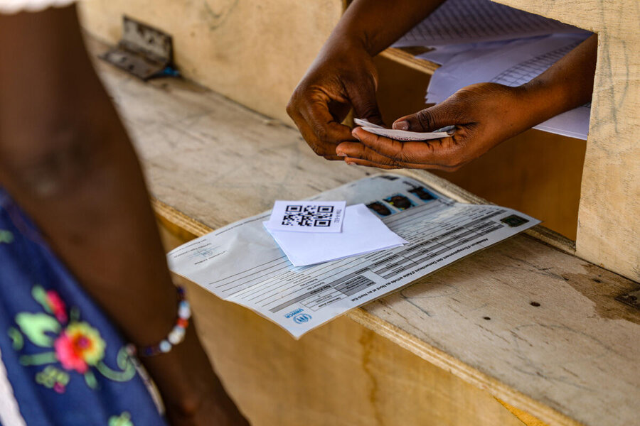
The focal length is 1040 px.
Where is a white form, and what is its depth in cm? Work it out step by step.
Position in the image: (343, 279)
Opposite edges: (173, 270), (534, 219)
Size in the image = sqrt((534 - 173)^2 + (270 - 219)^2) = 365 px
Physical size ≈ 36.0 cm
Depth = focal length * physical size / size in the image = 1040 * 36.0 / 365 = 102.6 cm
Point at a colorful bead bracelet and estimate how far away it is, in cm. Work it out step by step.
Position in the image: (174, 331)
Opposite edges: (149, 356), (190, 305)
Size in the image = sqrt((190 - 149)^2 + (356 - 305)^2) = 65 px
Physical size ≈ 4.9 cm
Depth = focal length * physical size / size in the image = 1040 * 4.9 / 65 = 78.4 cm
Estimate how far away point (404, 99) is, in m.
1.426
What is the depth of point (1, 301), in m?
0.744
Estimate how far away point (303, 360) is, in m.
1.354
